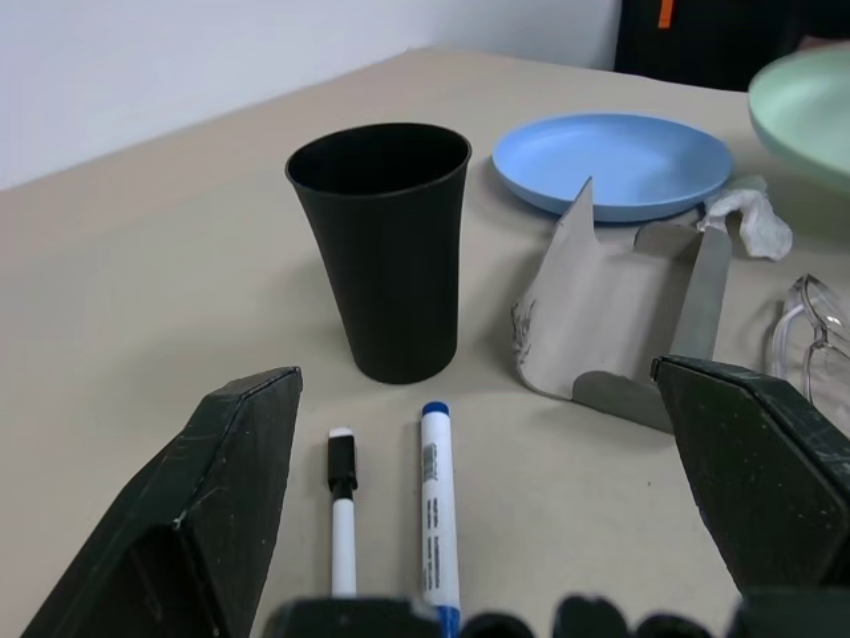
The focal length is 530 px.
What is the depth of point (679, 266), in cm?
31.6
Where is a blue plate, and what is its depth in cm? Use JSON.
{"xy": [654, 166], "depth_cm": 42.9}
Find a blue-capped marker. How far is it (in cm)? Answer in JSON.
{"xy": [441, 585], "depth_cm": 17.5}
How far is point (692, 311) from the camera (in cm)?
25.6
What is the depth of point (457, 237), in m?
0.230
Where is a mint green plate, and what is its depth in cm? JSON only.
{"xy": [801, 92], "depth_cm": 35.9}
